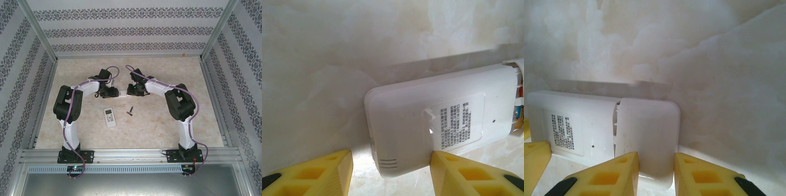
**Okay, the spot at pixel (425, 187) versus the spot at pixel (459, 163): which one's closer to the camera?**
the spot at pixel (459, 163)

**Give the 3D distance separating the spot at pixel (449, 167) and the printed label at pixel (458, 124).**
around 30 mm

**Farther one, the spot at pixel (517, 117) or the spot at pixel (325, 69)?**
the spot at pixel (517, 117)

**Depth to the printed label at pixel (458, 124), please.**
around 92 mm

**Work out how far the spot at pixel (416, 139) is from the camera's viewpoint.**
around 86 mm

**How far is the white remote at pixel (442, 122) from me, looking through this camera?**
around 88 mm

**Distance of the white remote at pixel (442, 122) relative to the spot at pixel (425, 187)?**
around 61 mm

